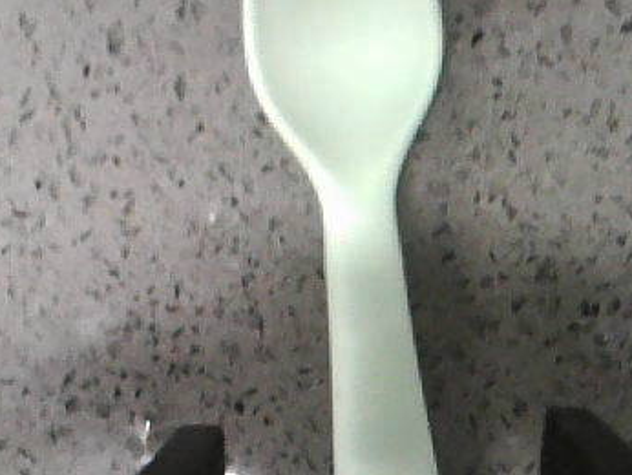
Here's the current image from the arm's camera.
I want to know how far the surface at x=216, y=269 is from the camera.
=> 163 millimetres
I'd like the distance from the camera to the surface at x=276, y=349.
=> 160 millimetres
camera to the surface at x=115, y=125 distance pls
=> 167 millimetres
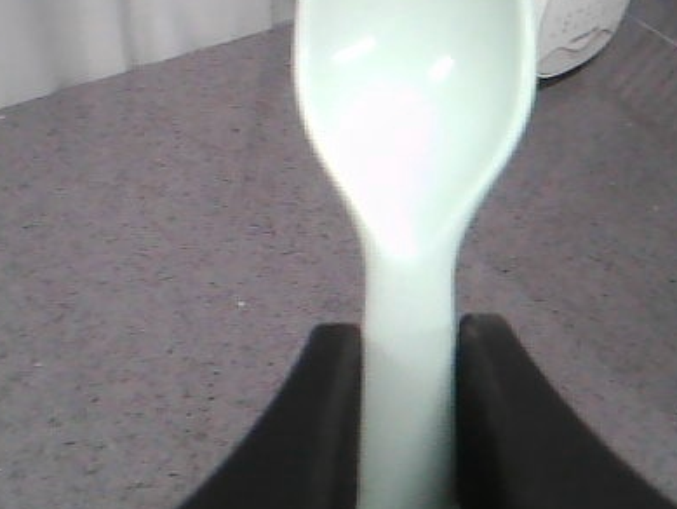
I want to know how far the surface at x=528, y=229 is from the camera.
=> 651 millimetres
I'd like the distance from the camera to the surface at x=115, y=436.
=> 501 millimetres
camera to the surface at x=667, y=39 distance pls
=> 871 millimetres
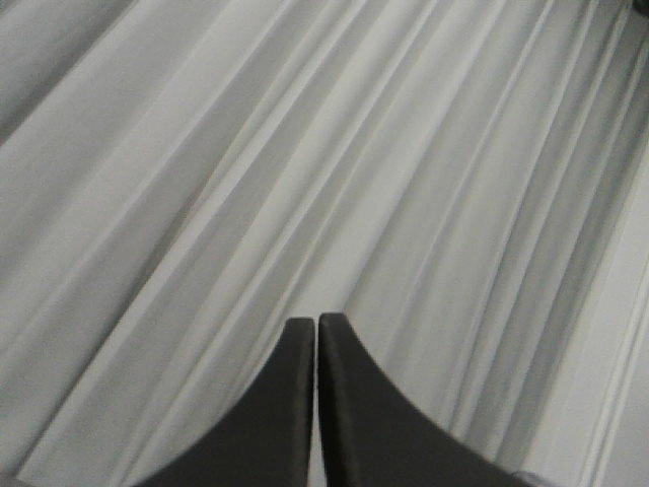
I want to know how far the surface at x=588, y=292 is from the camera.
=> 1332 millimetres
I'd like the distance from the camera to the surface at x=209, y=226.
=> 850 millimetres
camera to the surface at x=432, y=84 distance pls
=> 1139 millimetres
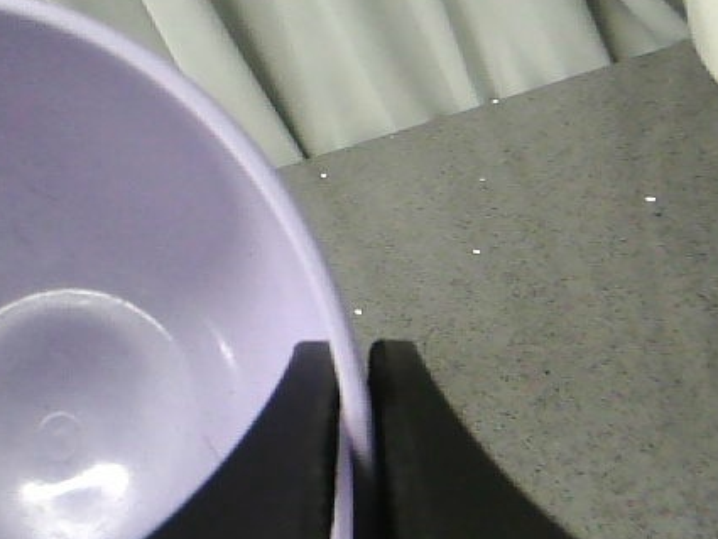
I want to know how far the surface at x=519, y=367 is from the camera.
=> 625 millimetres
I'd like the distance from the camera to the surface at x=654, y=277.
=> 633 millimetres
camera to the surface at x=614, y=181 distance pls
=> 735 millimetres
